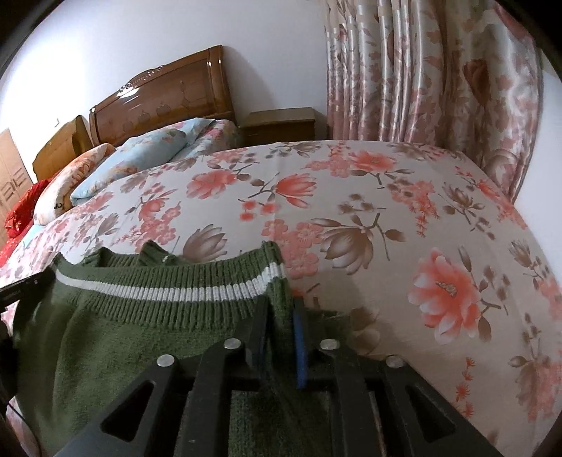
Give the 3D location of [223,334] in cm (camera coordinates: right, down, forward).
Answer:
(-3.3, 5.3, 11.8)

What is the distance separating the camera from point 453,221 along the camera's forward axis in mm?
182

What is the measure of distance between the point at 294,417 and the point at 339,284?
0.100m

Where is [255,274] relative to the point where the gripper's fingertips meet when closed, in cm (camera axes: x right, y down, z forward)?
(-1.6, -1.8, 0.4)

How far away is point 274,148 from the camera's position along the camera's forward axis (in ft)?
1.095

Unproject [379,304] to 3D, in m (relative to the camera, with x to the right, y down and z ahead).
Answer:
(0.072, 0.042, 0.140)

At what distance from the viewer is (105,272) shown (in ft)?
0.524

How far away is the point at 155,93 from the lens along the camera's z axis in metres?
1.173

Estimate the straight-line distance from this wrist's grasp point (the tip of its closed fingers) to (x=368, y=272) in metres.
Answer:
0.077

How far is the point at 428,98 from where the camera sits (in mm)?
244

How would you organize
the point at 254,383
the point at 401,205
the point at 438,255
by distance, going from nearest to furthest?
the point at 254,383 < the point at 438,255 < the point at 401,205

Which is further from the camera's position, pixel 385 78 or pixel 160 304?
pixel 385 78

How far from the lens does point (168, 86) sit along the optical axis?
114.6 centimetres

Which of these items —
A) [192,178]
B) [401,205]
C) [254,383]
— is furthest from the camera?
[192,178]

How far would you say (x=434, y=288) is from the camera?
0.139 m

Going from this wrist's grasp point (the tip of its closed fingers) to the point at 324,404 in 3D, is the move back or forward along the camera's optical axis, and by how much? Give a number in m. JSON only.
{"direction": "back", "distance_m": 0.040}

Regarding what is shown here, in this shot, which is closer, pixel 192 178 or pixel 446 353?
pixel 446 353

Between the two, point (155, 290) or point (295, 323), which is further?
point (155, 290)

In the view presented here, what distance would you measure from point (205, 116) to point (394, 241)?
1.615 m

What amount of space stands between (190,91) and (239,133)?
1.749 ft

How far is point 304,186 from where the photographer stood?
0.807ft

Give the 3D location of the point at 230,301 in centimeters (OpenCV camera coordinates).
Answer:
(-3.0, 3.4, 12.8)

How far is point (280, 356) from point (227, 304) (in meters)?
0.048

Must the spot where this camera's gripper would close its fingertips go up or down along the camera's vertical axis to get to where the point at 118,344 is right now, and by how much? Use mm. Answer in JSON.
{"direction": "down", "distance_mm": 34}

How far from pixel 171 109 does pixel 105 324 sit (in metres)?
1.738

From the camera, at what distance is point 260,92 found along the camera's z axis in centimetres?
128.7

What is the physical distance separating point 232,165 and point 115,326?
0.882 ft
